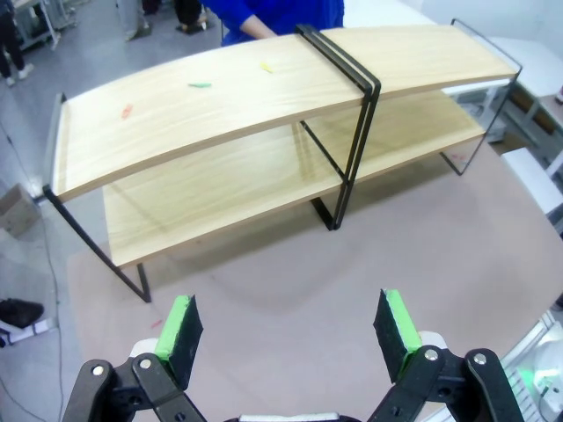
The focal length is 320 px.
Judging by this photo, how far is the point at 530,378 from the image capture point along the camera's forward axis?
1.560 feet

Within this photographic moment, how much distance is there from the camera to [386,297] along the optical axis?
12.1cm

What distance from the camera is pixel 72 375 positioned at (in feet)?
3.527

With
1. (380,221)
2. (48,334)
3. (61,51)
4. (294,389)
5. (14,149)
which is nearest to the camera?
(294,389)

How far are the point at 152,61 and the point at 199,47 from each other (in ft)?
1.303

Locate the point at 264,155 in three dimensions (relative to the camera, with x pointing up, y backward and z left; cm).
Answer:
(11.0, -57.1, 3.1)

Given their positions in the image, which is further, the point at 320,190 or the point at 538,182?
the point at 538,182

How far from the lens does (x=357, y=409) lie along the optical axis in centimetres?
48.2

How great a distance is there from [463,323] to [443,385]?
23.53 inches

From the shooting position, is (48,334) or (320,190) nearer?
(320,190)

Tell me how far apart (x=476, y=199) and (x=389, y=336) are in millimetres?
770

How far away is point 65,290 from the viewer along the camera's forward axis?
1.280 meters

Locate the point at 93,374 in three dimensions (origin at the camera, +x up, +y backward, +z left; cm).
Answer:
(-4.9, -7.8, 5.8)

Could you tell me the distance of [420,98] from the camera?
2.216 ft

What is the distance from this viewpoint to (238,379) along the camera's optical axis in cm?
51.1

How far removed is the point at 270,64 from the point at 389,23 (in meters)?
1.184

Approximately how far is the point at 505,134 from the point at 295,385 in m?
2.487

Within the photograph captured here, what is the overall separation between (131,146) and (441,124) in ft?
2.017

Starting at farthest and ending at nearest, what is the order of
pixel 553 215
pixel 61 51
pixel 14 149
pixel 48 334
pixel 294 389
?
1. pixel 61 51
2. pixel 14 149
3. pixel 553 215
4. pixel 48 334
5. pixel 294 389

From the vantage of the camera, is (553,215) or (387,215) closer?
(387,215)

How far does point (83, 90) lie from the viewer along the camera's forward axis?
2.078 meters

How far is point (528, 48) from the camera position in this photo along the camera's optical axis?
1.479m

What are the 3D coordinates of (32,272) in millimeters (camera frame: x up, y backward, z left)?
(-305, -1314, 1322)
